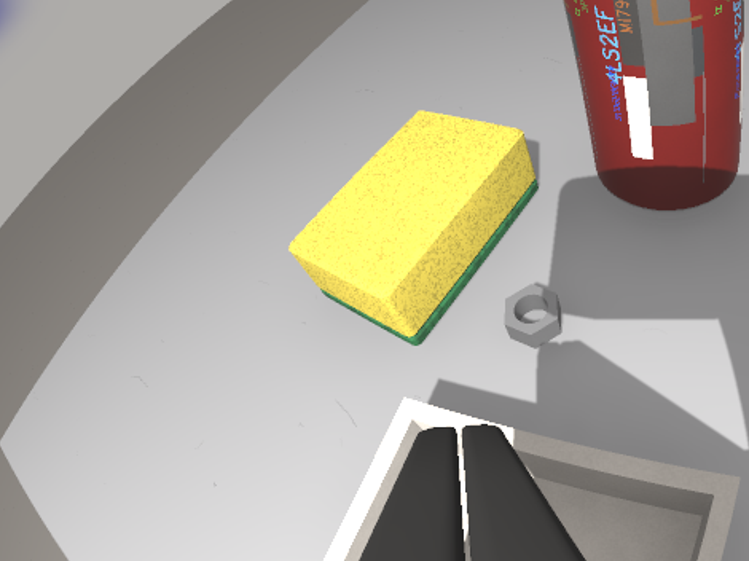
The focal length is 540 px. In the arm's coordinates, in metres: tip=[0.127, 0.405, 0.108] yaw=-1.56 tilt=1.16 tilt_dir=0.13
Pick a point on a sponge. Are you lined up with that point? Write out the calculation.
Sponge: pixel (418, 220)
Going straight down, the gripper lands at: (542, 530)
Offset right in the picture ≈ -0.025 m
Offset up in the picture ≈ 0.109 m
Picture right, in the arm's axes = (cos(yaw), sin(yaw)) = (cos(-1.56), sin(-1.56)) = (0.011, -1.000)
Picture up, in the arm's axes = (-sin(yaw), cos(yaw)) = (1.000, 0.011)
Move = offset right × picture right + offset up × picture up = -0.025 × (0.011, -1.000) + 0.109 × (1.000, 0.011) = (0.109, 0.026) m
Goal = tip + move = (0.127, 0.405) + (0.109, 0.026) = (0.236, 0.431) m
Distance to move = √(0.109² + 0.026²) = 0.112 m
Lined up (within 0.02 m)? 0.112 ≥ 0.02, so no
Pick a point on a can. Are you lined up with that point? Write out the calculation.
Can: pixel (655, 32)
Going straight down, the gripper lands at: (542, 530)
Offset right in the picture ≈ 0.070 m
Offset up in the picture ≈ 0.111 m
Picture right, in the arm's axes = (cos(yaw), sin(yaw)) = (cos(-1.56), sin(-1.56)) = (0.011, -1.000)
Picture up, in the arm's axes = (-sin(yaw), cos(yaw)) = (1.000, 0.011)
Move = offset right × picture right + offset up × picture up = 0.070 × (0.011, -1.000) + 0.111 × (1.000, 0.011) = (0.112, -0.069) m
Goal = tip + move = (0.127, 0.405) + (0.112, -0.069) = (0.239, 0.336) m
Distance to move = √(0.112² + (-0.069)²) = 0.132 m
Lined up (within 0.02 m)? 0.132 ≥ 0.02, so no
